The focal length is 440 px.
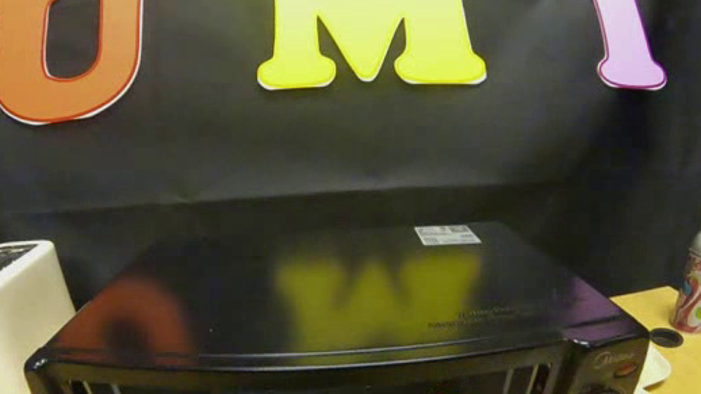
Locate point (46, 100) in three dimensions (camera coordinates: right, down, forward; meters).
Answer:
(-0.430, -0.169, 0.496)

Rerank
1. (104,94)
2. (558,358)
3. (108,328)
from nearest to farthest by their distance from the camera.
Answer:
(558,358)
(108,328)
(104,94)

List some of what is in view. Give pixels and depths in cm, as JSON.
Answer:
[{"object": "oven", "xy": [343, 332], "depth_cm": 18.2}]

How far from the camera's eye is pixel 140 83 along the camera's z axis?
519mm

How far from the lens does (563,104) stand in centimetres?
60.7

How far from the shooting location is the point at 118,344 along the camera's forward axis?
170 mm

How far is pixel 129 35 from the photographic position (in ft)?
1.665

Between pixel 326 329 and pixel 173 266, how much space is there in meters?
0.148

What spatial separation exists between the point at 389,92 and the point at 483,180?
0.195 m

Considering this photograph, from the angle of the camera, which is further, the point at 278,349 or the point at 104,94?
the point at 104,94

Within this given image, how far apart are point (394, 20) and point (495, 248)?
42.7 centimetres

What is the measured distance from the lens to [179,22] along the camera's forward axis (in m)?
0.517

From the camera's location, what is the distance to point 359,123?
1.867ft

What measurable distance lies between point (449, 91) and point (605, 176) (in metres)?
0.315

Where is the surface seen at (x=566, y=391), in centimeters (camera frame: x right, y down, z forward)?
(10.0, 9.7, 16.0)

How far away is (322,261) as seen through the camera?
274 millimetres

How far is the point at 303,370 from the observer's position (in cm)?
15.5

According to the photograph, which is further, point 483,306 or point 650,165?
point 650,165
